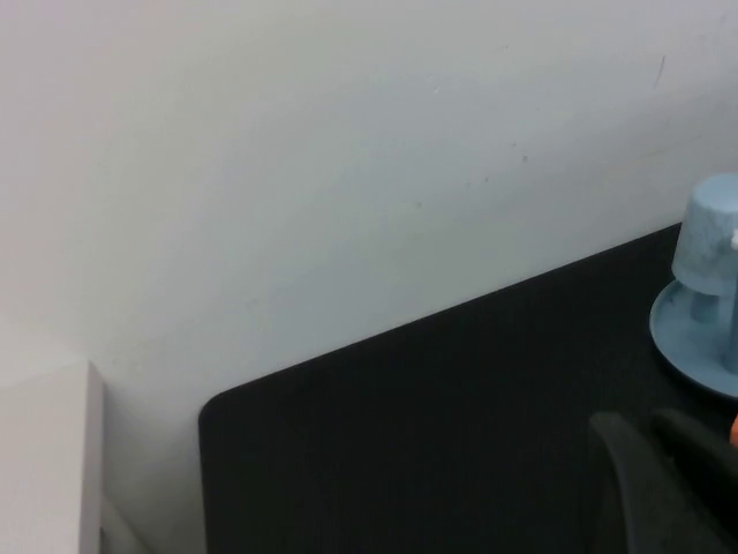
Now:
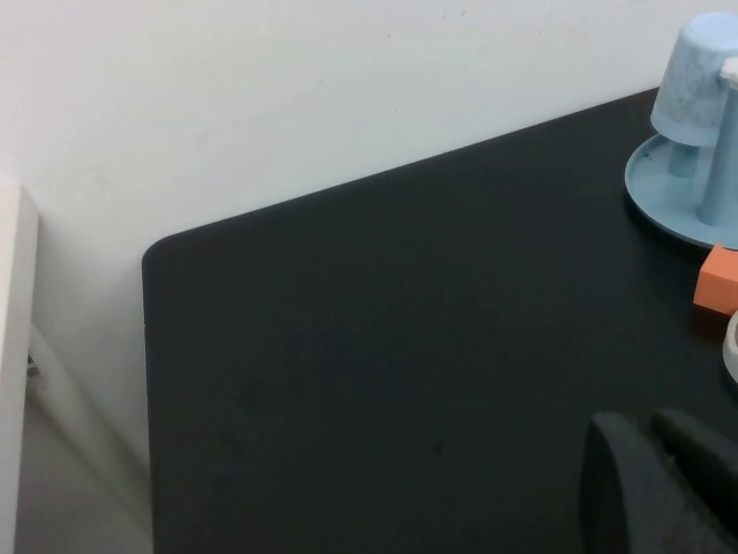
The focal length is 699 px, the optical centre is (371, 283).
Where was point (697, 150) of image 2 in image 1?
[717, 298]
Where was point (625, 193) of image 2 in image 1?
[652, 339]
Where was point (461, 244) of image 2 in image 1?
[498, 396]
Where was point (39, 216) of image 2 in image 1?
[104, 385]
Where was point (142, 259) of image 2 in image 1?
[198, 417]
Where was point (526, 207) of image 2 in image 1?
[557, 355]
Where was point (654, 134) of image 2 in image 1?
[676, 280]
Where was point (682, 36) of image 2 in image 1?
[694, 201]
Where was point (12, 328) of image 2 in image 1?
[85, 509]
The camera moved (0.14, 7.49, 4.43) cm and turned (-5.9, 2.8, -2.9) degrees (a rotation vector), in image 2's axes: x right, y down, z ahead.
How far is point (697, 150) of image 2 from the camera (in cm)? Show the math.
In image 1: (717, 298)
Lens distortion: small
Without the rotation = (717, 298) rotated by (5.9, -2.8, 2.9) degrees = (677, 243)
Disparity in y = 243 - 150 = 93 px
Pixels from centre = 243 - 283 = -40 px
Depth = (focal length * move down - pixels from centre * move ahead) / disparity = (699 * 7.49 - (-40) * 4.43) / 93 = (5235.51 - (-177.2)) / 93 = 5412.71 / 93 = 58.2 cm
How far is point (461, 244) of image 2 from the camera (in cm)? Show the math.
In image 1: (498, 396)
Lens distortion: small
Without the rotation = (498, 396) rotated by (5.9, -2.8, 2.9) degrees = (458, 328)
Disparity in y = 328 - 244 = 84 px
Pixels from centre = 328 - 283 = 45 px
Depth = (focal length * move down - pixels from centre * move ahead) / disparity = (699 * 7.49 - 45 * 4.43) / 84 = (5235.51 - 199.35) / 84 = 5036.16 / 84 = 60.0 cm
